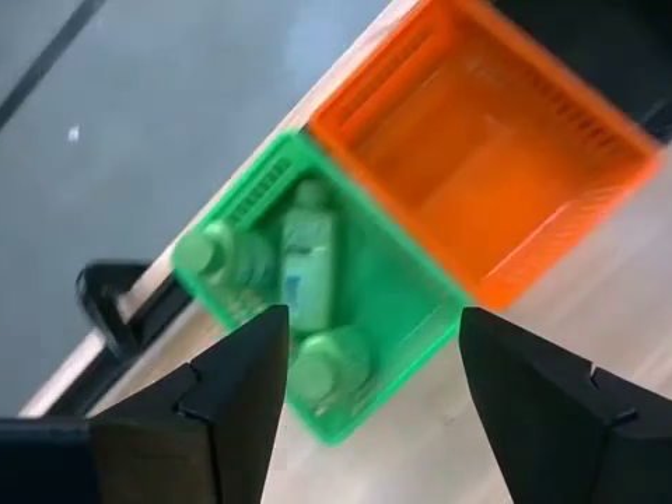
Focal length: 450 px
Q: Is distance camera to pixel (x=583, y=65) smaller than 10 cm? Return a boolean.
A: False
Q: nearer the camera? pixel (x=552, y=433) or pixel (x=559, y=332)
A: Looks like pixel (x=552, y=433).
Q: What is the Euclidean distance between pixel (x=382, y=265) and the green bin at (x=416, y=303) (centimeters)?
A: My estimate is 3.3 cm.
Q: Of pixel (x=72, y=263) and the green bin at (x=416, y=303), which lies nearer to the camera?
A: The green bin at (x=416, y=303) is in front.
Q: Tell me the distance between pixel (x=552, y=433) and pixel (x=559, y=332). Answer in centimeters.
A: About 23.1 cm.
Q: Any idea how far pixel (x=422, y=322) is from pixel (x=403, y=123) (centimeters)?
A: Around 13.2 cm.
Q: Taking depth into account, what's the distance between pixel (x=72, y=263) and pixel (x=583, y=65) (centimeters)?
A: That's roughly 149.5 cm.
